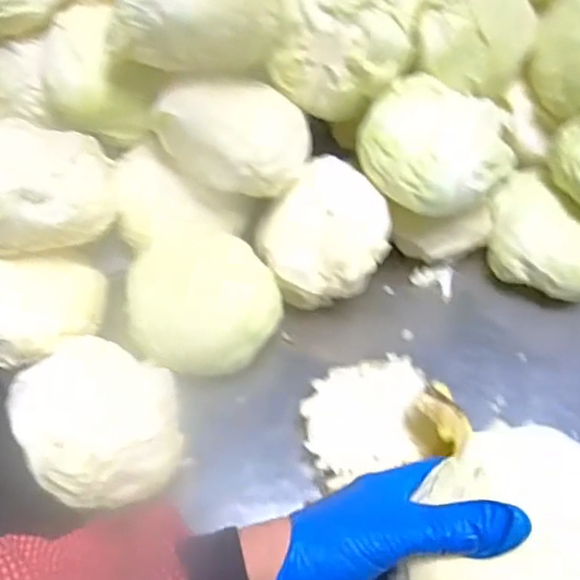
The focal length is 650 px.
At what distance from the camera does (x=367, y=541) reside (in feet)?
1.024

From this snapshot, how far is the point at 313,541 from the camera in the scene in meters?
0.316

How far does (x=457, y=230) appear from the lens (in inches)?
26.95

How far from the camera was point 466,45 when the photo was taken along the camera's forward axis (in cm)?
65.1

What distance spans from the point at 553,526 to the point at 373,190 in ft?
1.369

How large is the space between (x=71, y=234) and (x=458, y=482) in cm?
42.2

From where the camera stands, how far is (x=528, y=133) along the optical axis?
28.18 inches

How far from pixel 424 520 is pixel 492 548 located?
3.1 centimetres

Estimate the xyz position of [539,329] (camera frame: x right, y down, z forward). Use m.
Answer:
(0.264, 0.041, 0.703)

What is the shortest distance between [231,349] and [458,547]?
33.8 centimetres

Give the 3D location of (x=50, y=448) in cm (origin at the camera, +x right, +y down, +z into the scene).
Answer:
(-19.1, 12.7, 51.0)

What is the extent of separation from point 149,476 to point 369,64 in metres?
0.434

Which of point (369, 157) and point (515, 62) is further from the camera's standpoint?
point (515, 62)

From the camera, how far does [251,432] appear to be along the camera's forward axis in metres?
0.610

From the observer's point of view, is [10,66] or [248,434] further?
[10,66]

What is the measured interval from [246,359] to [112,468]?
0.547 feet

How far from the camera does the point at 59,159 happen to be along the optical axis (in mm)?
597

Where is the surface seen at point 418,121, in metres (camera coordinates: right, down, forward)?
(0.120, -0.158, 0.609)

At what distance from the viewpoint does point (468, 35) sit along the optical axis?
64.7cm

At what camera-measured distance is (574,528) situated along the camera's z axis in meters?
0.298

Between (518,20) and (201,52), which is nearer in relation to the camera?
(201,52)
